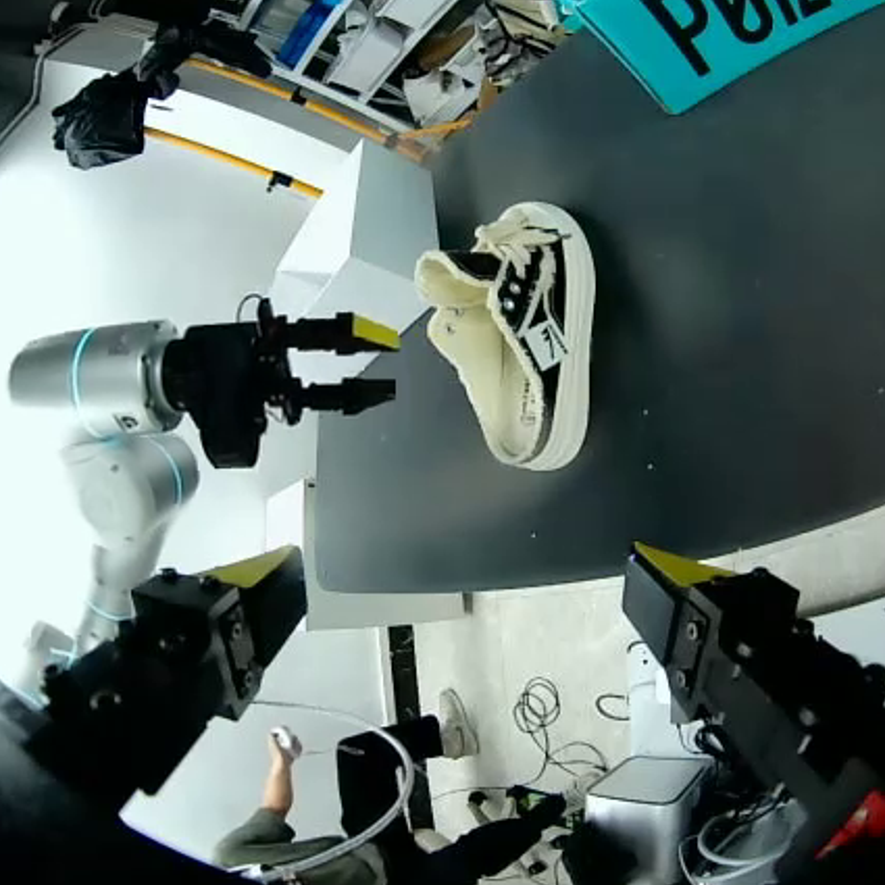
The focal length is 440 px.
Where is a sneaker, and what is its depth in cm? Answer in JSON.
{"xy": [513, 298], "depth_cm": 33.5}
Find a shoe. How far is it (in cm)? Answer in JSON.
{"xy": [457, 731], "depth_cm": 122.7}
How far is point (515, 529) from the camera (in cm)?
38.7
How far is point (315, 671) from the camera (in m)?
1.36
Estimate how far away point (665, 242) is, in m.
0.32
